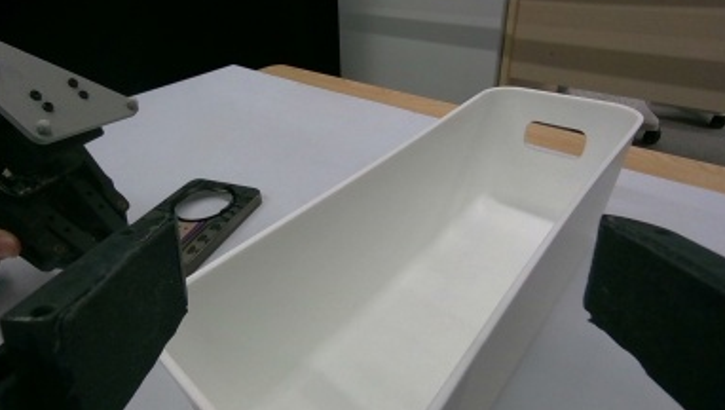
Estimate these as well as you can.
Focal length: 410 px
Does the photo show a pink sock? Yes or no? no
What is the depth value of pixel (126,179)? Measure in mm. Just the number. 405
